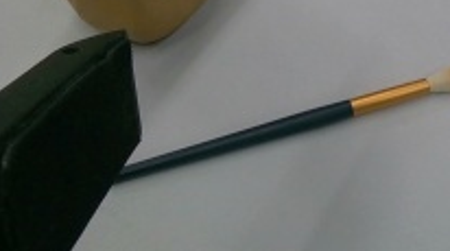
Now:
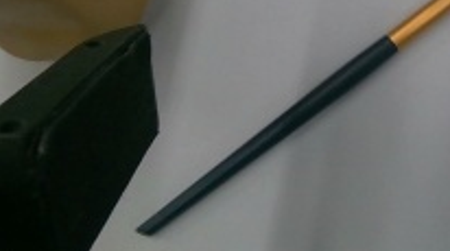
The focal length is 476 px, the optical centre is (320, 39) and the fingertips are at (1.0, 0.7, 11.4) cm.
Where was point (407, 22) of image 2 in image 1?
[368, 96]
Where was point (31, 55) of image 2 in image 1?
[90, 19]
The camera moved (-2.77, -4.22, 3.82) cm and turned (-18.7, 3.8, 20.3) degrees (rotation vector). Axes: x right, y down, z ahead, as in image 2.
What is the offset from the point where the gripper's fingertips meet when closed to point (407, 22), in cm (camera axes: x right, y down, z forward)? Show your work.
In image 1: (368, 96)
Lens distortion: small
With the camera's turn undone = (368, 96) rotated by (18.7, -3.8, -20.3) degrees = (327, -73)
Disparity in y = -73 - 22 = -95 px
Pixels from centre = -73 - 39 = -112 px
Depth = (focal length × move down - pixels from centre × move ahead) / disparity = (476 × (-4.22) - (-112) × 3.82) / (-95) = (-2008.72 - (-427.84)) / (-95) = -1580.88 / (-95) = 16.6 cm
Right of the camera = (x - centre x) × depth / focal length = (407 - 320) × 16.6 / 476 = 3.0 cm
Down from the camera = (y - centre y) × depth / focal length = (22 - 39) × 16.6 / 476 = -0.6 cm
From the fingertips = (right, down, depth) - fingertips = (3.0, -0.6, 16.6) - (1.0, 0.7, 11.4) = (2.0, -1.3, 5.2) cm
Would the fingertips close on that exact spot? no
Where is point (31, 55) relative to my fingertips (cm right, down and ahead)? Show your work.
In image 1: (90, 19)
Lens distortion: small
With the camera's turn undone = (90, 19) rotated by (18.7, -3.8, -20.3) degrees = (19, -48)
Disparity in y = -48 - 55 = -103 px
Pixels from centre = -48 - 39 = -87 px
Depth = (focal length × move down - pixels from centre × move ahead) / disparity = (476 × (-4.22) - (-87) × 3.82) / (-103) = (-2008.72 - (-332.34)) / (-103) = -1676.38 / (-103) = 16.3 cm
Right of the camera = (x - centre x) × depth / focal length = (31 - 320) × 16.3 / 476 = -9.9 cm
Down from the camera = (y - centre y) × depth / focal length = (55 - 39) × 16.3 / 476 = 0.5 cm
From the fingertips = (right, down, depth) - fingertips = (-9.9, 0.5, 16.3) - (1.0, 0.7, 11.4) = (-10.9, -0.2, 4.9) cm
Would the fingertips close on that exact spot? no
